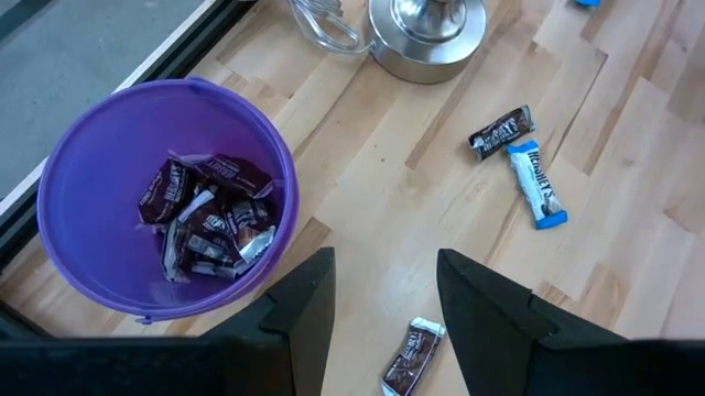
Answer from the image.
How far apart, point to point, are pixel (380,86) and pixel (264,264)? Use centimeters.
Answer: It's about 24.0 cm.
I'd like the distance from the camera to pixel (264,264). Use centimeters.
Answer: I'd say 21.4 cm.
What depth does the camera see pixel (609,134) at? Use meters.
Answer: It's roughly 0.396 m from the lens.
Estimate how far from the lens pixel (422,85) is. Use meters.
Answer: Maybe 0.382 m.
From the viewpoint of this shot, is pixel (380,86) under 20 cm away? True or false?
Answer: False.
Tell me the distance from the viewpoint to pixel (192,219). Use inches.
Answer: Estimated at 11.0 in.
